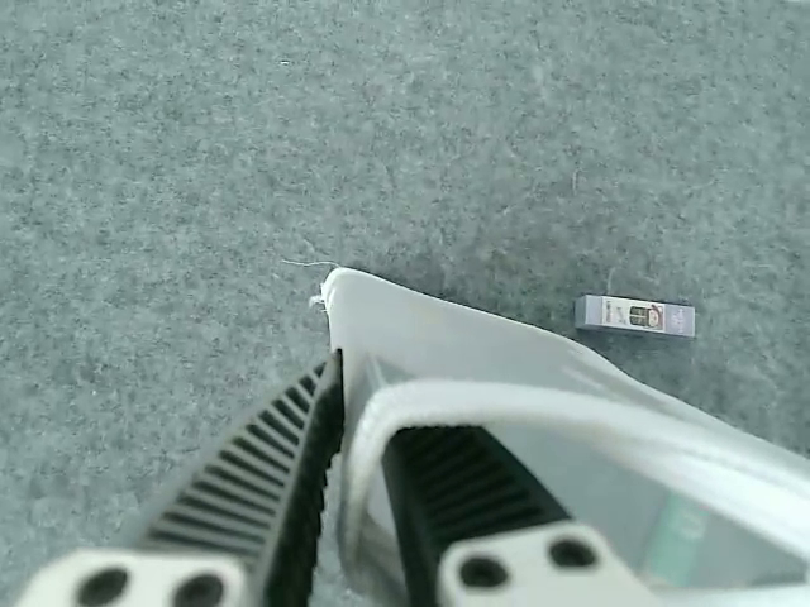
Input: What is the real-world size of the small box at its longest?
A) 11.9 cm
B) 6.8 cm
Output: B
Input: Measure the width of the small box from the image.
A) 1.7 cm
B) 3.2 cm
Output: A
